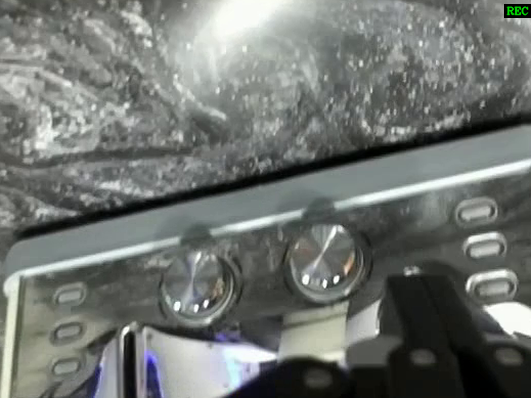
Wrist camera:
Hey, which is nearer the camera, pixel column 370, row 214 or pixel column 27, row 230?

pixel column 370, row 214

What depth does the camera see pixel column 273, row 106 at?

0.309 m

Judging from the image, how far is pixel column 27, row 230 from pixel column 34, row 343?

0.065 m

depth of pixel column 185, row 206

0.351 m

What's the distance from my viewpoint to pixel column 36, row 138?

0.318 m

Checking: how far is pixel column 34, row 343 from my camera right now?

0.338 m

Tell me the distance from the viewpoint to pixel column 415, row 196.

0.319 m

